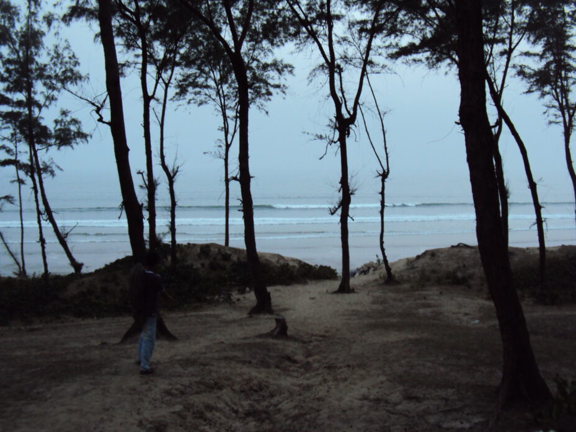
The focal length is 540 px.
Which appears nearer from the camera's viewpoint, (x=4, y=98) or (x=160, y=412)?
(x=160, y=412)

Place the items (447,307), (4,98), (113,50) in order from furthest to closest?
1. (4,98)
2. (447,307)
3. (113,50)

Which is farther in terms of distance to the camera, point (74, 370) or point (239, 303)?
point (239, 303)

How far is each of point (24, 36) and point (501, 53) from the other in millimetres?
17765

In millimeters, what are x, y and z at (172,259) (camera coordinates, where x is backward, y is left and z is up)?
(-18894, 4027, -1515)

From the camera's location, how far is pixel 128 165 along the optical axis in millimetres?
9875

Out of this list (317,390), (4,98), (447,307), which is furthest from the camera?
(4,98)

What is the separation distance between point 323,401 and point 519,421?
234cm

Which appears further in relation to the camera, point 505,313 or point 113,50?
point 113,50

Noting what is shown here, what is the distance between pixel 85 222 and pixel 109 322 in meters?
45.2

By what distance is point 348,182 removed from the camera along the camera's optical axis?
57.2ft

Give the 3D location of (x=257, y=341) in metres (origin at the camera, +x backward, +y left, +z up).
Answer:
(-9.72, 0.54, -2.26)

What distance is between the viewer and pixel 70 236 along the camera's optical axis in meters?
44.6

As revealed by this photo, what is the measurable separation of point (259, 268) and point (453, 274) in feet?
26.3

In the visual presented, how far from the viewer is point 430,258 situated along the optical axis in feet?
66.4

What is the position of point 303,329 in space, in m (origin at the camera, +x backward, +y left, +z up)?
(-11.66, -0.34, -2.45)

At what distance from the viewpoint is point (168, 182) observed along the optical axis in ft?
62.8

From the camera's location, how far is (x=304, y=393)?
722 centimetres

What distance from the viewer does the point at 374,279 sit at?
64.4 ft

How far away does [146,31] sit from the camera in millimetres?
14268

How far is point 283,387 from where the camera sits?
24.8ft

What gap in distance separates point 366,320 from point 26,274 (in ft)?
59.1

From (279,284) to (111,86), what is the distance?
35.3 feet
